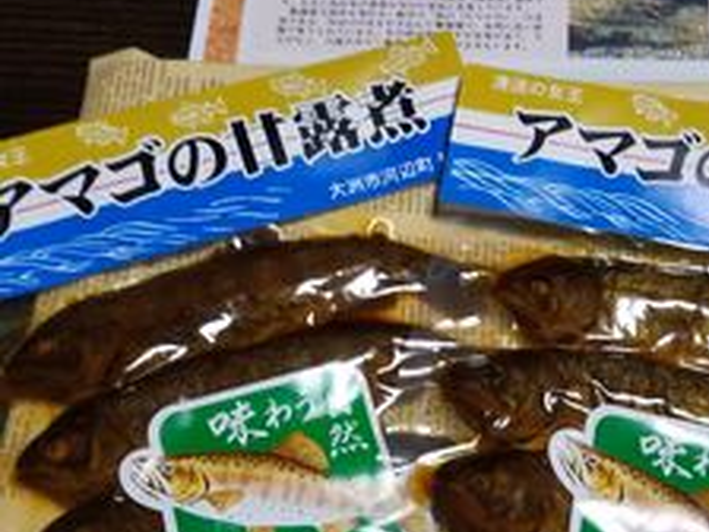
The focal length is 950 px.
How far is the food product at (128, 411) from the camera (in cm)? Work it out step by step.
Opposite edges: (15, 468), (410, 335)
Actual size ≈ 11.9 cm
Size in the image = √((410 - 15)² + (468 - 335)²) = 417 px
Depth = focal length · actual size / size in the image = 950 · 11.9 / 417 = 27.1 cm
